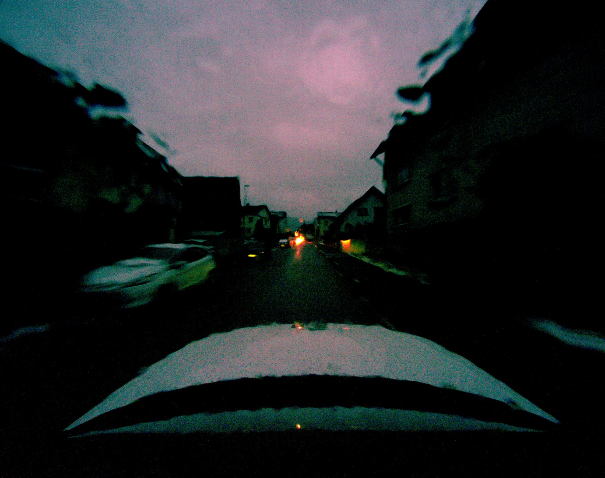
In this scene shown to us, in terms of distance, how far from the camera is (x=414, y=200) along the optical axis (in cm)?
1195

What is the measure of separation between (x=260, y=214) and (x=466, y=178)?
4542 centimetres

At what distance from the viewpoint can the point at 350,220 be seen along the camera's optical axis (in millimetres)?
37645

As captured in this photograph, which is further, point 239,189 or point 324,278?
point 239,189

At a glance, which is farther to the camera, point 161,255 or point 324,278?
point 324,278

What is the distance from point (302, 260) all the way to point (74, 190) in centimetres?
1307

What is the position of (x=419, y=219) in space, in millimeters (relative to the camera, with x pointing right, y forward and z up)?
(5693, 11426, 910)

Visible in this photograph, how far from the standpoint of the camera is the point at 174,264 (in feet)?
18.5

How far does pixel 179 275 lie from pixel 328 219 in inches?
2533

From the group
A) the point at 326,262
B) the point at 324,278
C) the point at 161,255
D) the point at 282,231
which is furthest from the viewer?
the point at 282,231

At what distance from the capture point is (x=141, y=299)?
4.66 meters

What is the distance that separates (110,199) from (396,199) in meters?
17.8

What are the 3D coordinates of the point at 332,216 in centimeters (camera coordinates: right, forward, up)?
(780, 6876, 638)

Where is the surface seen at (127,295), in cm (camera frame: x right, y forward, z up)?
(-359, 453, -114)

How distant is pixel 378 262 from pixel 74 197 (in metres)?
16.2

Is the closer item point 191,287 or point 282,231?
point 191,287

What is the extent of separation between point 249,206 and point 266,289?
48.7m

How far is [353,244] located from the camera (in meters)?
20.6

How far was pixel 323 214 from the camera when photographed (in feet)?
227

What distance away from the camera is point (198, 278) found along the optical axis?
6.71 metres

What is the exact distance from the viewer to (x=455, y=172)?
8.88 metres

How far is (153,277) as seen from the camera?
193 inches

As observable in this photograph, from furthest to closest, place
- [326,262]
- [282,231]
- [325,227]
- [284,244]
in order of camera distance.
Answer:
[282,231] > [325,227] > [284,244] > [326,262]
